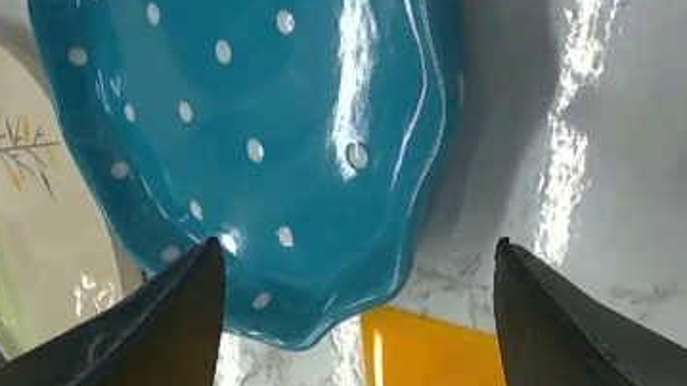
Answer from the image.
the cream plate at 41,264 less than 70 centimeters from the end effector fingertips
Yes
